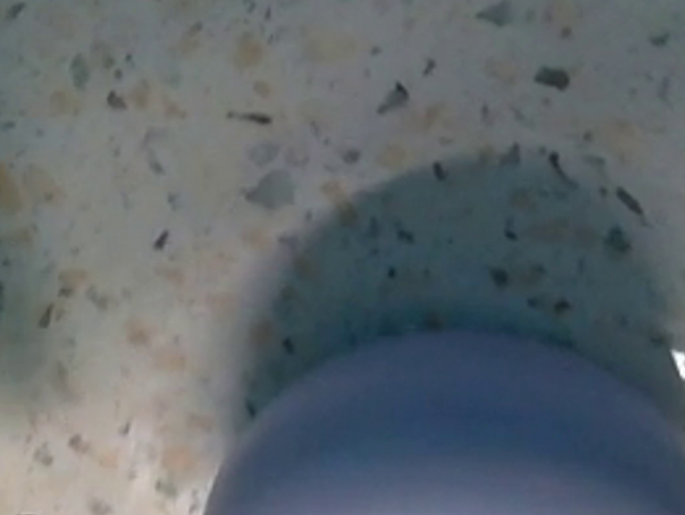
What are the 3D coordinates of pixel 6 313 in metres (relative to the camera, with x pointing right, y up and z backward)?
(-0.033, -0.005, -0.105)

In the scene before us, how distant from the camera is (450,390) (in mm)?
86

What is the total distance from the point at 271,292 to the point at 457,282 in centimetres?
1.8

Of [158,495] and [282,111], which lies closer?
[282,111]

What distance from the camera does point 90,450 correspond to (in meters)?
0.11

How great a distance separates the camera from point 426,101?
0.09 metres

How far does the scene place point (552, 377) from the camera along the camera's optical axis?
87 millimetres

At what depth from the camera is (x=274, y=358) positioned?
4.06 inches

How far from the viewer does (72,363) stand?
0.349ft

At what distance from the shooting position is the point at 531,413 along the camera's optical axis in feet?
0.28

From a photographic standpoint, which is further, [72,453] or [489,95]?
[72,453]

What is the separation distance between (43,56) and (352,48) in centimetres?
2.8

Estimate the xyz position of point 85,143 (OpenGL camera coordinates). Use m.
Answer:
(-0.023, 0.011, -0.095)

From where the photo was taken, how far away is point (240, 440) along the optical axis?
0.10 meters

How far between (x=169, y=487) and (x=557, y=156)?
5.5 cm

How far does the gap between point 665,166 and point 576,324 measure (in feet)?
0.06

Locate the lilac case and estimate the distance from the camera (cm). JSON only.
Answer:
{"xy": [465, 471], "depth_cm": 8.4}
